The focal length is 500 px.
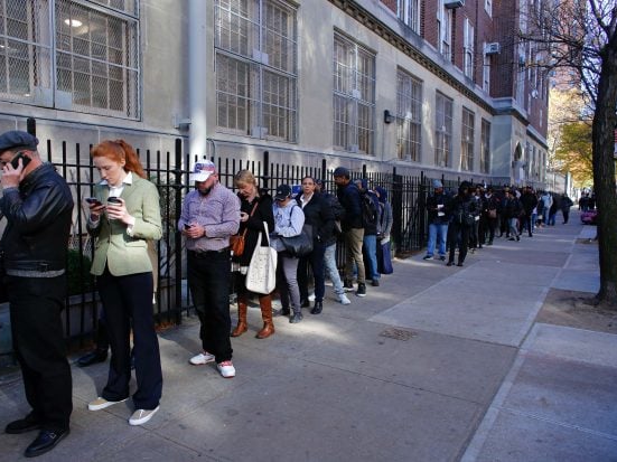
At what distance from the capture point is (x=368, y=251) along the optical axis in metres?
8.39

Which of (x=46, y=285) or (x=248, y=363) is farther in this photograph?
(x=248, y=363)

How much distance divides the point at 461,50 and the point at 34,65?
21.0m

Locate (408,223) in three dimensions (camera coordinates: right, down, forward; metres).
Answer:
(2.61, -0.21, 13.29)

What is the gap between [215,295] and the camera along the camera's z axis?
4372 mm

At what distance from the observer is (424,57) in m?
19.0

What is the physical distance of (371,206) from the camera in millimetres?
8238

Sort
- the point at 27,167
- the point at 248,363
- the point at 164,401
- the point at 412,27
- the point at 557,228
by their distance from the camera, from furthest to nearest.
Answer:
1. the point at 557,228
2. the point at 412,27
3. the point at 248,363
4. the point at 164,401
5. the point at 27,167

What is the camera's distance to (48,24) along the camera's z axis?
6.49 m

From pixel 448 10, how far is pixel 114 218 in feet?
72.8

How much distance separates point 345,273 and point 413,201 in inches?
230

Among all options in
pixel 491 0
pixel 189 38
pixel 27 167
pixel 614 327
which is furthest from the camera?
pixel 491 0

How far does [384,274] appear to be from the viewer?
9626 millimetres

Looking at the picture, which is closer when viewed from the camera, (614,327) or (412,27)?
(614,327)

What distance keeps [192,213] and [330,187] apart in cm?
554

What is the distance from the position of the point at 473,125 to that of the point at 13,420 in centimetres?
2670

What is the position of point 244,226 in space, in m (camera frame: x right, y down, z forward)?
(-0.68, -0.05, 5.33)

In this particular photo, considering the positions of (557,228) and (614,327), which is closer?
(614,327)

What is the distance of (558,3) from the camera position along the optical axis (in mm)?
9876

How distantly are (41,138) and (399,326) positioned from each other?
16.5ft

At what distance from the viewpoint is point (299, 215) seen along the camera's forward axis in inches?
237

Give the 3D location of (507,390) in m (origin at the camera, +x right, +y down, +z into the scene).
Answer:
(1.67, 1.34, 4.28)

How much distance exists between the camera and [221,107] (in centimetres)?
950
